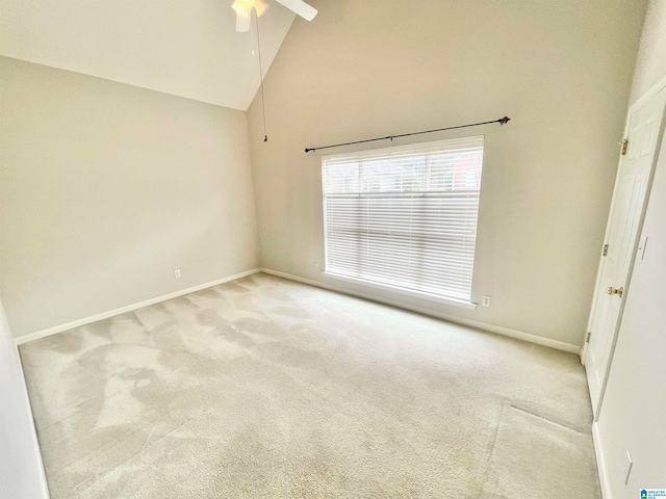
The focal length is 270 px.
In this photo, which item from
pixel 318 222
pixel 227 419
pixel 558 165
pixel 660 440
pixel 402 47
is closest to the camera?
pixel 660 440

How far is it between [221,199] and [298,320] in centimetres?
240

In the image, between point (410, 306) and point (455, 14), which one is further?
point (410, 306)

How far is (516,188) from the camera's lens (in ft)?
7.84

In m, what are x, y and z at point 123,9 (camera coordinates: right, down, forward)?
(-1.98, -2.26, 2.54)

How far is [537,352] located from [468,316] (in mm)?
633

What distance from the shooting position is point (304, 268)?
14.1 ft

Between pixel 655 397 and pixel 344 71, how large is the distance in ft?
11.7

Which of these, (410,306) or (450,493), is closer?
(450,493)

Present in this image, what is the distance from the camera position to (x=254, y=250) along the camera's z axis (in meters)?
4.84

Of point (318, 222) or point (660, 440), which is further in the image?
point (318, 222)

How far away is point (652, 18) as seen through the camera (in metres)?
1.62

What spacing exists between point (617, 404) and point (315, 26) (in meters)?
4.30

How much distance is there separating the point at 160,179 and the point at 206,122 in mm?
1076

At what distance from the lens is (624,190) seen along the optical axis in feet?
5.76

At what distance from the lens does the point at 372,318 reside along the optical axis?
3.08 meters

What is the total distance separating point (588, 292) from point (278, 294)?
334 cm

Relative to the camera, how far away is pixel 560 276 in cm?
233

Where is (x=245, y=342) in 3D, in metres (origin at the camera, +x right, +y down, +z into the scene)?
(-0.87, 0.92, 2.66)

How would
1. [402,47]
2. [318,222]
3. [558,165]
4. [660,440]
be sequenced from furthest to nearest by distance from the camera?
1. [318,222]
2. [402,47]
3. [558,165]
4. [660,440]

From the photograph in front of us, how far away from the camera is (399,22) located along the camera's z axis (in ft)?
8.86

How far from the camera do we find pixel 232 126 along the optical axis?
4.22m

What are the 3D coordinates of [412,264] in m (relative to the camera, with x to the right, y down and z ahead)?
(0.94, 0.18, 3.18)
